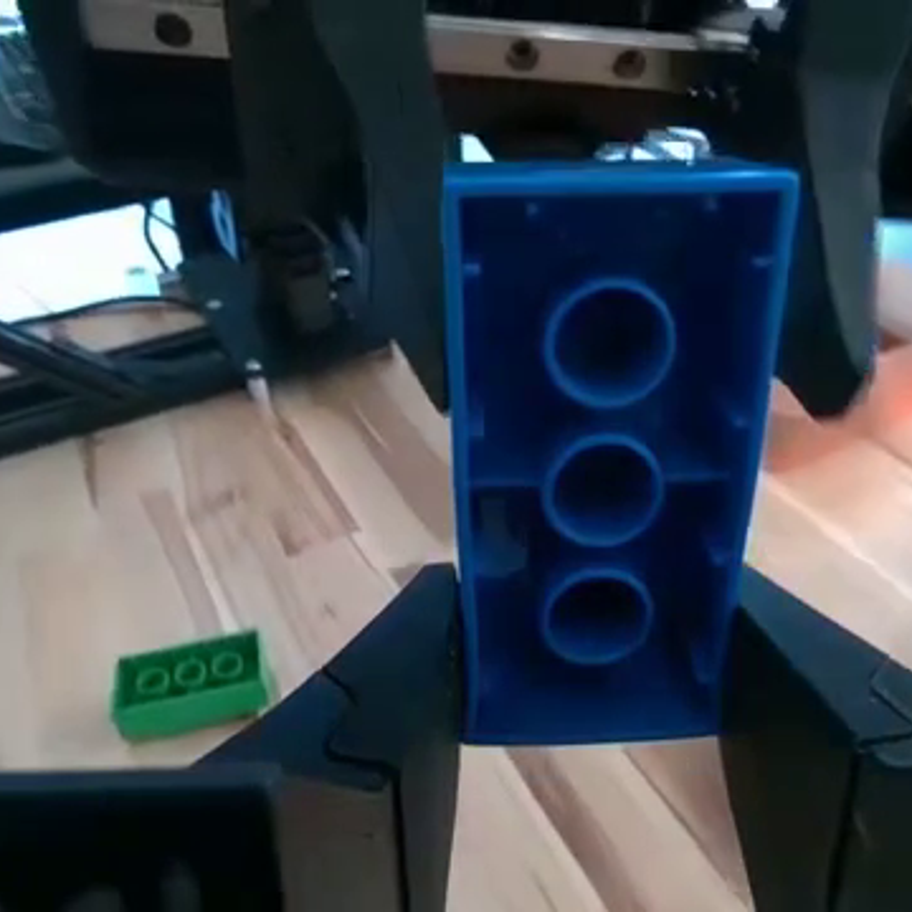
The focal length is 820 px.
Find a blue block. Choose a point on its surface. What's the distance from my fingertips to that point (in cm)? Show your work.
Where the fingertips would meet: pixel (576, 597), depth ≈ 10.9 cm
Blue block: pixel (616, 282), depth ≈ 7.8 cm
Forward = object depth - fingertip depth = 7.8 - 10.9 = -3.1 cm
Right of the fingertips ≈ 0.1 cm
Down from the fingertips ≈ -3.5 cm
Total distance = √(forward² + right² + down²) = √((-3.1)² + 0.1² + (-3.5)²) = 4.7 cm
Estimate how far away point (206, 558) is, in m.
0.452
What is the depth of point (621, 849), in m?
0.318
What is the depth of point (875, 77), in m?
0.127
